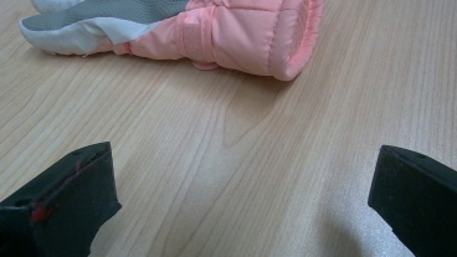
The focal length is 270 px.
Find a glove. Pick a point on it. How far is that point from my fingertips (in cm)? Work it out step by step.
Where the fingertips would meet: at (240, 163), depth: about 11.4 cm
Glove: at (247, 34), depth: about 12.9 cm
Ahead = object depth - fingertip depth = 12.9 - 11.4 = 1.5 cm
Right of the fingertips: about 0.5 cm
Down from the fingertips: about -6.1 cm
Distance = sqrt(ahead^2 + right^2 + down^2) = sqrt(1.5^2 + 0.5^2 + (-6.1)^2) = 6.3 cm
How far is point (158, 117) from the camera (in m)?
0.148
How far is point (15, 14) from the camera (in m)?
0.230
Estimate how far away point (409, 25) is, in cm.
16.7
